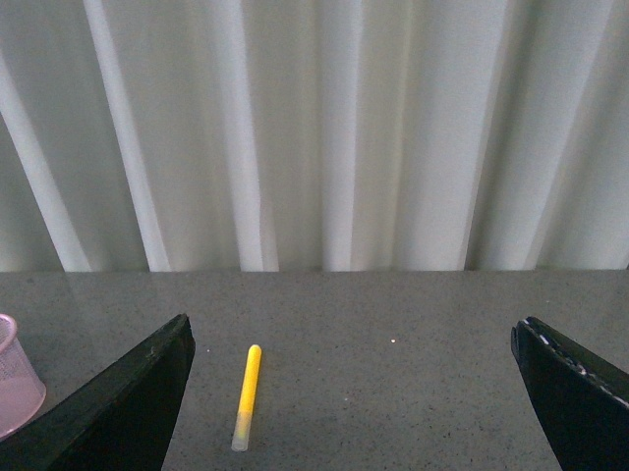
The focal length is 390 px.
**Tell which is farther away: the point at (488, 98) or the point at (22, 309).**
the point at (22, 309)

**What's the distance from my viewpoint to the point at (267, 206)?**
about 23.6 inches

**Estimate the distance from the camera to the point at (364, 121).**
about 20.8 inches

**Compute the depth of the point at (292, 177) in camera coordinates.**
about 24.2 inches

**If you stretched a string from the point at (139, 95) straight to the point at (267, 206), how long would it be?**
about 9.0 inches

